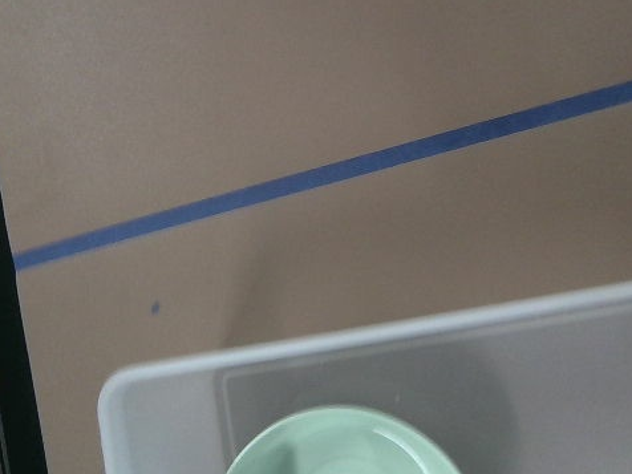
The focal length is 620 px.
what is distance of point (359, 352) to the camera Around 32 cm
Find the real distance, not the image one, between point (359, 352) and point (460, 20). Around 18 cm
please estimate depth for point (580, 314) Around 30 cm
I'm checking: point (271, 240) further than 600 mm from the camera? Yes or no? No
